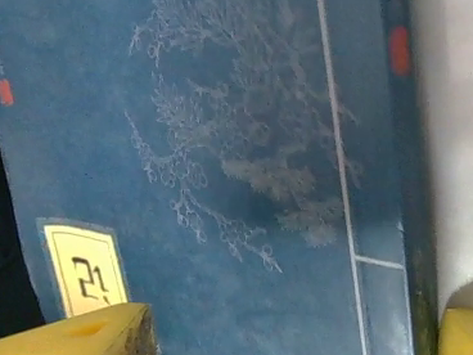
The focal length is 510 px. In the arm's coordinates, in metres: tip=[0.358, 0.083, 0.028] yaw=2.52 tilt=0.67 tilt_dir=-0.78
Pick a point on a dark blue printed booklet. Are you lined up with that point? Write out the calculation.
Dark blue printed booklet: pixel (192, 41)
Going straight down, the gripper lands at: (313, 315)
Offset right in the picture ~ -0.029 m
Offset up in the picture ~ 0.049 m
Picture right, in the arm's axes = (cos(yaw), sin(yaw)) = (cos(2.52), sin(2.52)) = (-0.813, 0.582)
Picture up, in the arm's axes = (-sin(yaw), cos(yaw)) = (-0.582, -0.813)
Move = offset right * picture right + offset up * picture up = -0.029 * (-0.813, 0.582) + 0.049 * (-0.582, -0.813) = (-0.005, -0.057) m
Goal = tip + move = (0.358, 0.083) + (-0.005, -0.057) = (0.353, 0.026) m
Length of the move = sqrt((-0.005)**2 + (-0.057)**2) = 0.057 m
Lined up (within 0.02 m)? 0.057 >= 0.02, so no
